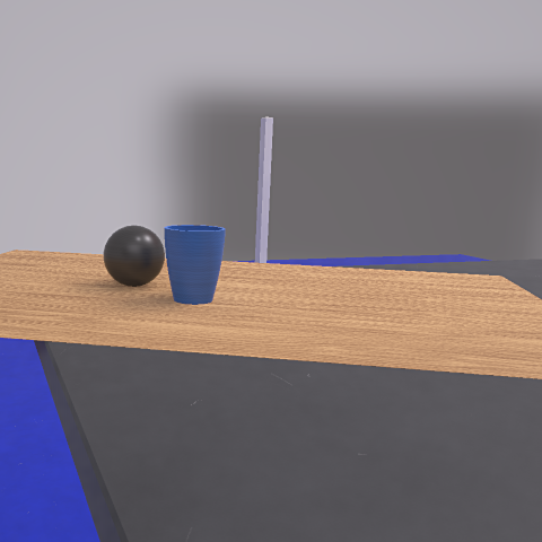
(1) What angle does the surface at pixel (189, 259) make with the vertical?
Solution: 7°
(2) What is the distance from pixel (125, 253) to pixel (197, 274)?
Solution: 9.5 cm
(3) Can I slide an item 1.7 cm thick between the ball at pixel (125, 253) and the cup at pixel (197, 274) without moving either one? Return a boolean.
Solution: true
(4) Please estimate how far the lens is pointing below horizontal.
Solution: 10°
